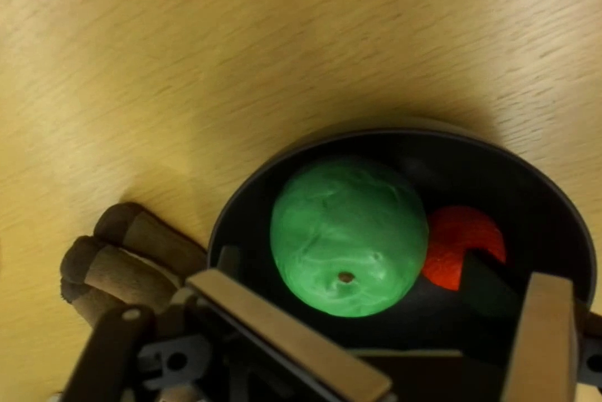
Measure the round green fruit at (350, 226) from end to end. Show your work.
Physical size ≈ 7.3 cm
Edge pixels: (328, 314), (367, 160)
Apparent size = √((367 − 328)² + (314 − 160)²) = 159 px
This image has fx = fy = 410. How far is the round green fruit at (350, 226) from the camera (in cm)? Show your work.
Depth = focal length × physical size / apparent size = 410 × 7.3 / 159 = 18.8 cm
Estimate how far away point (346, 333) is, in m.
0.259
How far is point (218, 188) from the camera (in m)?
0.256
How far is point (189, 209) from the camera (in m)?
0.269
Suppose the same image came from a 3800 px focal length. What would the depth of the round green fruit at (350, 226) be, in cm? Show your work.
Depth = focal length × physical size / apparent size = 3800 × 7.3 / 159 = 174.5 cm
